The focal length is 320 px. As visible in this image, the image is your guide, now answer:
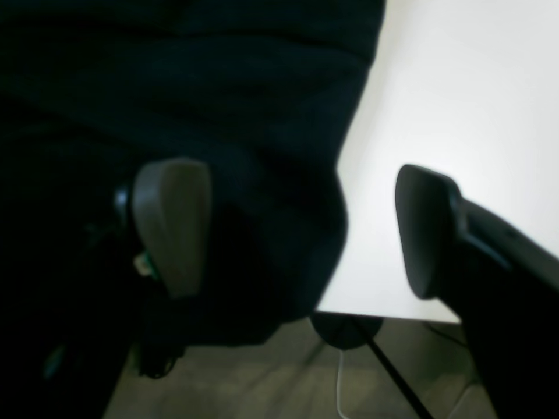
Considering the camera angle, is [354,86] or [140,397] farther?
[140,397]

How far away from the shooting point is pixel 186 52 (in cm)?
14.9

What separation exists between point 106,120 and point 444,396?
1.242m

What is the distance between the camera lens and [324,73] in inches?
5.83

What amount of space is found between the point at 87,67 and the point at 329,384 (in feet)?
3.433

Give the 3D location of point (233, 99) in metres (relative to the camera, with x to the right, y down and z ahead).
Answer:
(-0.021, -0.050, 0.148)

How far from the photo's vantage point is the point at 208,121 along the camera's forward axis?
0.148 meters

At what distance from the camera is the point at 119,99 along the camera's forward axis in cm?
14.7

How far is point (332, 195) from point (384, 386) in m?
1.069

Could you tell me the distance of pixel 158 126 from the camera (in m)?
0.146

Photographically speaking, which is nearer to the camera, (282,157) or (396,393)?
(282,157)

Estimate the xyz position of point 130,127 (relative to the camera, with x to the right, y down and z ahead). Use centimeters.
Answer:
(-6.3, -3.5, 14.0)

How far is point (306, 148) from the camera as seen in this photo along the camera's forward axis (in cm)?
14.5

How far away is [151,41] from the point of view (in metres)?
0.151

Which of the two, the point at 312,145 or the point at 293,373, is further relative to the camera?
the point at 293,373

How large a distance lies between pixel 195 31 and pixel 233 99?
0.121ft

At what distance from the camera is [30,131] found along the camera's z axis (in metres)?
0.128

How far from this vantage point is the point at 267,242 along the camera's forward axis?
0.145m

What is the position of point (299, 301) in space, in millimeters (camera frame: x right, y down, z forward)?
(9, 43, 150)

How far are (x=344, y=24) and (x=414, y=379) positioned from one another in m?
1.118

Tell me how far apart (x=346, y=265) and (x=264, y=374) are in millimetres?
908
